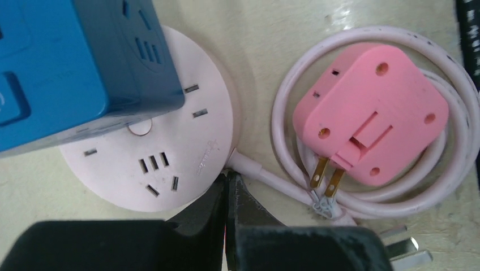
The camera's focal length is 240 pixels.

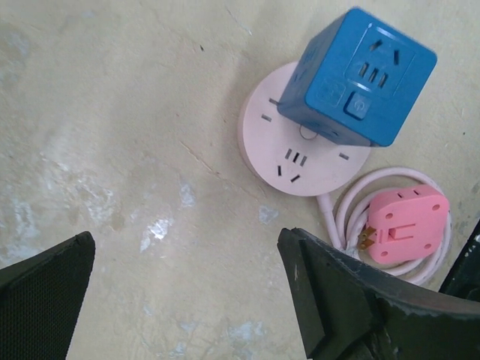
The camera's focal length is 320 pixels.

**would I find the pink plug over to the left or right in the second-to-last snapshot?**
right

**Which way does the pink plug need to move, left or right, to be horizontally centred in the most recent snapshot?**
left

